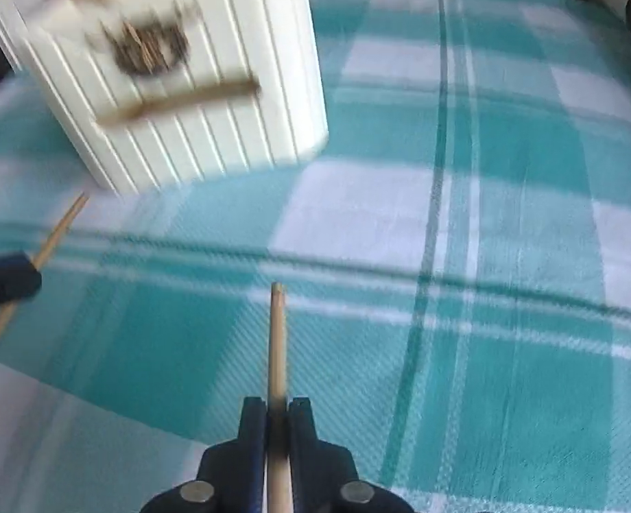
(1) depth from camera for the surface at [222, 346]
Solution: 18.6 cm
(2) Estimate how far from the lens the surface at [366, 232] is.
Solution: 21.7 cm
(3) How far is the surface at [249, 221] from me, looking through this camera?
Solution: 23.1 cm
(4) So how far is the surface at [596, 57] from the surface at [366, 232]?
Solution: 34.3 cm
